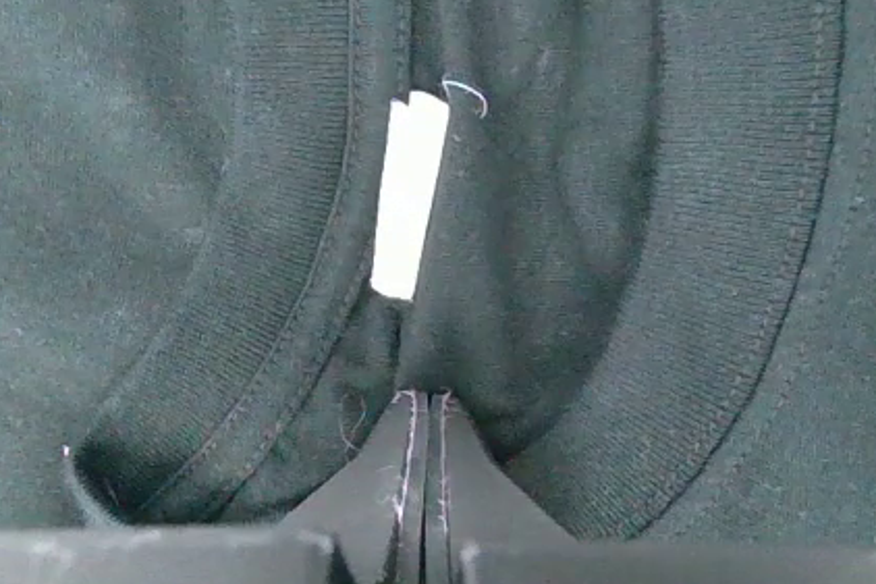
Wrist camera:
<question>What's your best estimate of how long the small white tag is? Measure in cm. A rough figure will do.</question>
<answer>approximately 3 centimeters</answer>
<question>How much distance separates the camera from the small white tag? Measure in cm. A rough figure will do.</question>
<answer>approximately 13 centimeters</answer>
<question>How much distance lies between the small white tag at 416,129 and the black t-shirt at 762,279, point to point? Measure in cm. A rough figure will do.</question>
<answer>approximately 6 centimeters</answer>
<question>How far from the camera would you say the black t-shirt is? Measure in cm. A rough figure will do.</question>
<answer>approximately 12 centimeters</answer>
